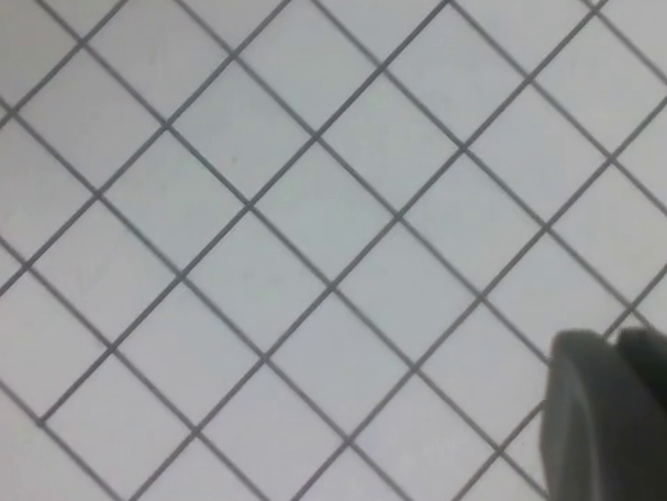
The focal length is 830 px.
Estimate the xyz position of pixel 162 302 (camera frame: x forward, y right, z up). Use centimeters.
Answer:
(34.0, -7.0, -2.1)

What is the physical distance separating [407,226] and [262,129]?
0.240 ft

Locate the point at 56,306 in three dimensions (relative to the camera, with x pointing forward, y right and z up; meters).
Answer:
(0.336, -0.113, -0.023)

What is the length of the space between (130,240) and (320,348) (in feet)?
0.295

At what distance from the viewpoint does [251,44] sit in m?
0.347

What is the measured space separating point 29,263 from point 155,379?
7.0cm

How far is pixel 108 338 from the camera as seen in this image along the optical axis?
33.8 cm

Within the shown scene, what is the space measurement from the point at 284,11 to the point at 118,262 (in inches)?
4.94

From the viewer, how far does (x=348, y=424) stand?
0.346 metres

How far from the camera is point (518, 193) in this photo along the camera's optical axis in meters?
0.358

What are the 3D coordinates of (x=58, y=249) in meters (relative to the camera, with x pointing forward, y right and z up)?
(0.337, -0.112, 0.000)

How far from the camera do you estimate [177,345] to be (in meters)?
0.341

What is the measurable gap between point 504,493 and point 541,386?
4.6 cm

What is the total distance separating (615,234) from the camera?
0.361 metres

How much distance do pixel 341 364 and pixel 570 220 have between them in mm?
114

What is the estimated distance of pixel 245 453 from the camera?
34.2 centimetres

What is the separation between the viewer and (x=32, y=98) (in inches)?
13.28

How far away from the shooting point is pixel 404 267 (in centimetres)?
35.2
